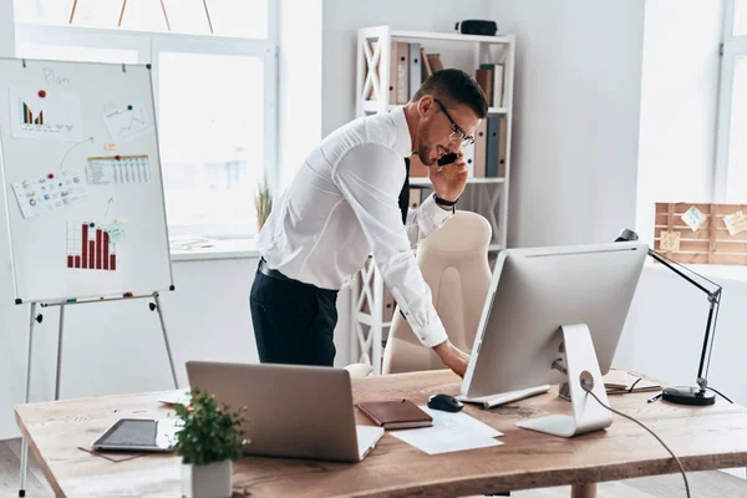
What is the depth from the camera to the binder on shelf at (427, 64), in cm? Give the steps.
Edge pixels: (421, 47), (424, 81)
Physical size across the line of sight ≈ 15.9 cm
Size in the image = sqrt((424 - 421)^2 + (81 - 47)^2) = 34 px
Focal length ≈ 950 px
Depth = focal length * physical size / size in the image = 950 * 15.9 / 34 = 444.3 cm
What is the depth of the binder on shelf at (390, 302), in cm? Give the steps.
Edge pixels: (386, 285), (385, 322)
Physical size across the line of sight ≈ 17.3 cm
Size in the image = sqrt((386 - 385)^2 + (322 - 285)^2) = 37 px
Depth = focal length * physical size / size in the image = 950 * 17.3 / 37 = 444.2 cm
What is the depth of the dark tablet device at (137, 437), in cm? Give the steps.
Edge pixels: (94, 441), (177, 441)
Physical size across the line of sight ≈ 17.2 cm
Size in the image = 177 - 94 = 83 px
Depth = focal length * physical size / size in the image = 950 * 17.2 / 83 = 196.9 cm
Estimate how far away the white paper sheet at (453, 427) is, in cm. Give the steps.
Edge pixels: (402, 430), (497, 445)
Physical size across the line of sight ≈ 20.7 cm
Size in the image = sqrt((497 - 402)^2 + (445 - 430)^2) = 96 px
Depth = focal length * physical size / size in the image = 950 * 20.7 / 96 = 204.8 cm
